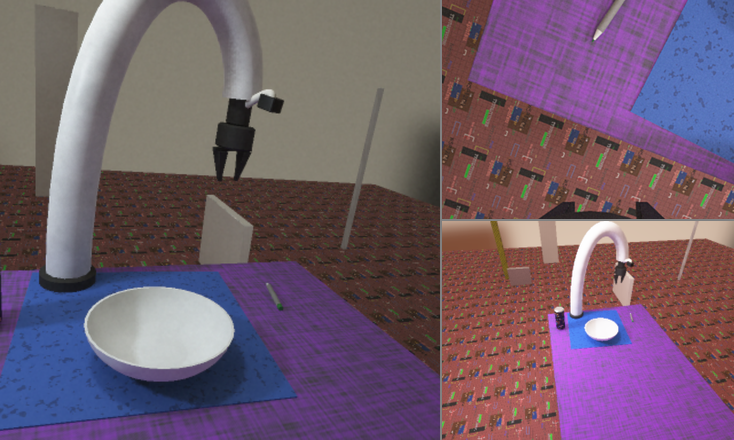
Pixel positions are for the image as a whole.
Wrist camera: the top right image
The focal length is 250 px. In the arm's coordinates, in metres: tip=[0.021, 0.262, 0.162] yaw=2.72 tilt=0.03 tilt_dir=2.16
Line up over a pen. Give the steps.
Pen: pixel (617, 4)
Where the gripper would land: (611, 135)
Offset right in the image ≈ 0.008 m
Offset up in the image ≈ 0.159 m
Image right, in the arm's axes = (cos(yaw), sin(yaw)) = (cos(2.72), sin(2.72)) = (-0.912, 0.409)
Image up, in the arm's axes = (-sin(yaw), cos(yaw)) = (-0.409, -0.912)
Move = offset right × image right + offset up × image up = 0.008 × (-0.912, 0.409) + 0.159 × (-0.409, -0.912) = (-0.072, -0.142) m
Target = tip + move = (0.021, 0.262) + (-0.072, -0.142) = (-0.051, 0.120) m
Length of the move = √((-0.072)² + (-0.142)²) = 0.159 m
Lined up before moving (within 0.02 m)? 0.159 ≥ 0.02, so no
